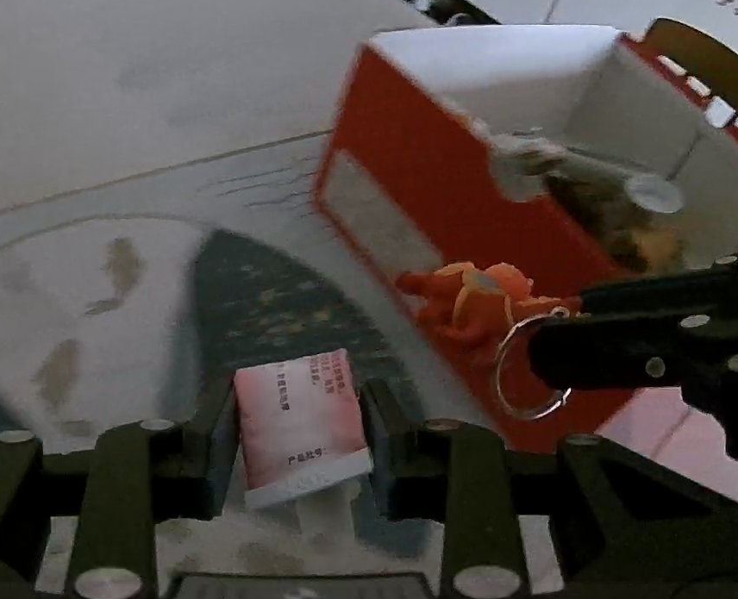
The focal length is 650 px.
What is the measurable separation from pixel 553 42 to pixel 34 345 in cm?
37.4

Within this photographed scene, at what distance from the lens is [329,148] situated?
348 millimetres

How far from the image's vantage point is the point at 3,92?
1.153ft

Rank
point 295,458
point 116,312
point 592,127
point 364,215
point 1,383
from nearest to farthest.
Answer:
point 295,458, point 1,383, point 116,312, point 364,215, point 592,127

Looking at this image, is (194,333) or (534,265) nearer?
(534,265)

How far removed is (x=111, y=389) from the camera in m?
0.260

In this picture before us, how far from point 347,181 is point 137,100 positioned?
6.28 inches

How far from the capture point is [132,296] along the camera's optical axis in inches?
11.56

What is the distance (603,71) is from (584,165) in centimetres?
11.9

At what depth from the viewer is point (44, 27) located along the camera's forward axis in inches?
16.06

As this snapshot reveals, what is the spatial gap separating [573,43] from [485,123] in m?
0.095

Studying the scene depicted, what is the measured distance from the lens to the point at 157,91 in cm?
40.0

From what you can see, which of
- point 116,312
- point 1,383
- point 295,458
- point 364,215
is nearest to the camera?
point 295,458

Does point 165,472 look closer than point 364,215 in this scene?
Yes

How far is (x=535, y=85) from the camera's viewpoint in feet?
1.438

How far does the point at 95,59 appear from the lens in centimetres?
40.2

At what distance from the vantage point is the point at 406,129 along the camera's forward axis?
29.9 centimetres

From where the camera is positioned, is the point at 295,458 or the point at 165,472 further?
the point at 295,458

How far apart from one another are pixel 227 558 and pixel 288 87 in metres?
0.334

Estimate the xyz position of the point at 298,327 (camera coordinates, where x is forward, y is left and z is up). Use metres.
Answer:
(0.315, 0.034, -0.014)

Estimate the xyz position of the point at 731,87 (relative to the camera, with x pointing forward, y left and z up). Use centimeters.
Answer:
(89.4, -60.1, 32.6)

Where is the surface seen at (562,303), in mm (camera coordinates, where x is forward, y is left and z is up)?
(182, -56, -2)

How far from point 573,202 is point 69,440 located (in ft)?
0.991
